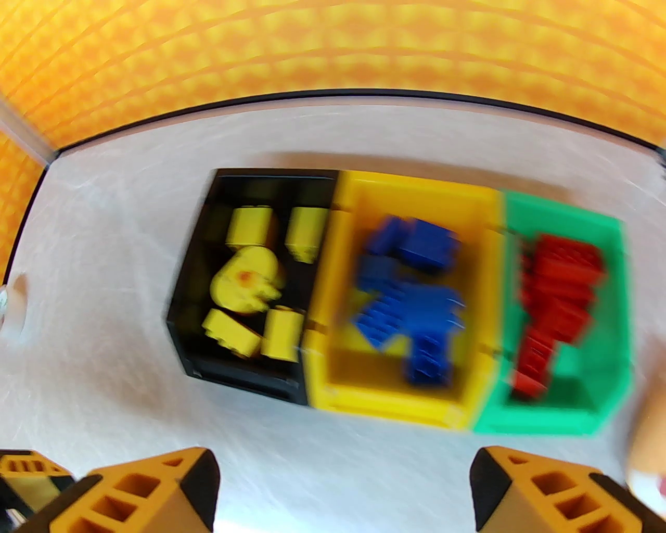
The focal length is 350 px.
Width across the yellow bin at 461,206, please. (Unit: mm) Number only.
125
